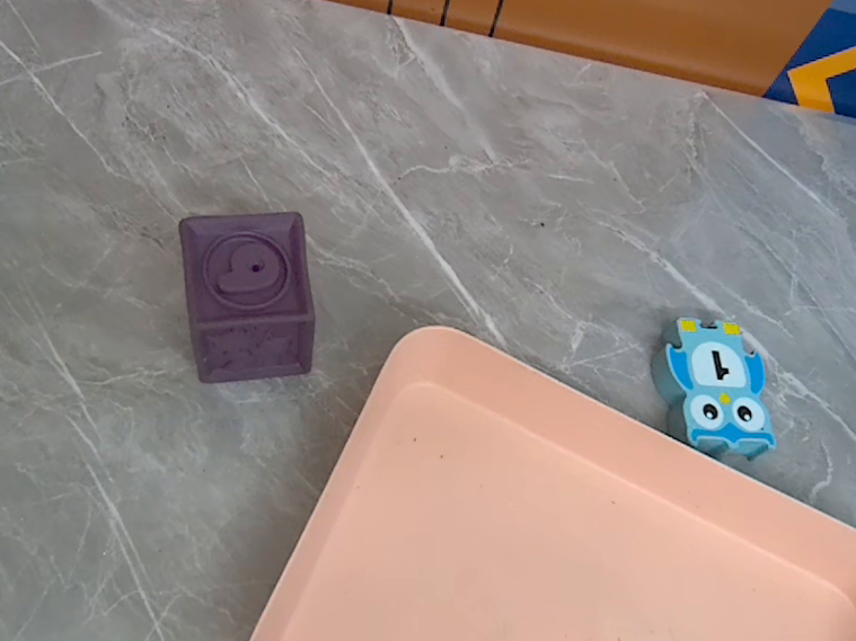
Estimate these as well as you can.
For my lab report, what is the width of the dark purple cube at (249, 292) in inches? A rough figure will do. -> approx. 2 inches
